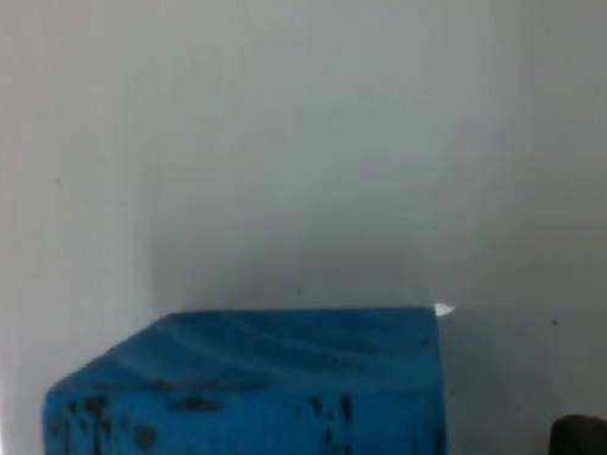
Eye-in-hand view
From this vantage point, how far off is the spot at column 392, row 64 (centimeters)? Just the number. 13.2
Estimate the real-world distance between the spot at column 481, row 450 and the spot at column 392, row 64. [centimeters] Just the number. 7.2
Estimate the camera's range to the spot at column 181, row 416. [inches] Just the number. 3.5
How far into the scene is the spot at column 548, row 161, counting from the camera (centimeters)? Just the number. 12.8
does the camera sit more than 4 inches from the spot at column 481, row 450 Yes.
